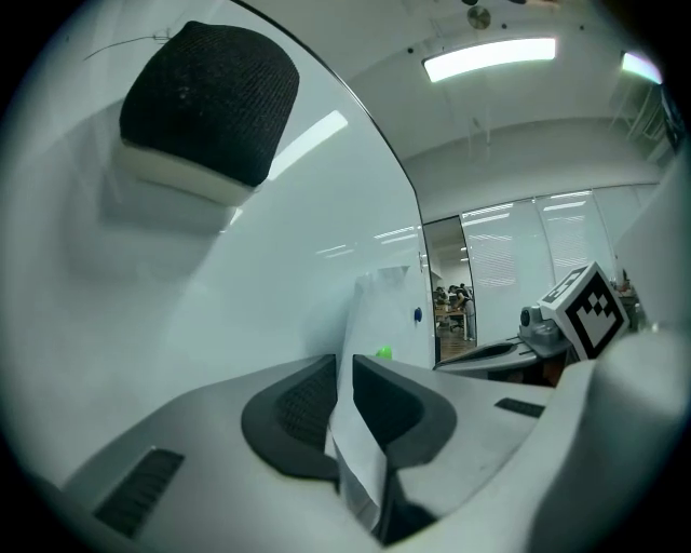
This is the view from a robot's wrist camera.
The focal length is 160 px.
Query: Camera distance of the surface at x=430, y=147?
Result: 2125mm
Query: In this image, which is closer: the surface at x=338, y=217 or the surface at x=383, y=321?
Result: the surface at x=338, y=217
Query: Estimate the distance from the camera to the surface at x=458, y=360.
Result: 144mm
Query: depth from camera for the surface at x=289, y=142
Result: 98mm
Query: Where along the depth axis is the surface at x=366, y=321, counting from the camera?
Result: 149mm
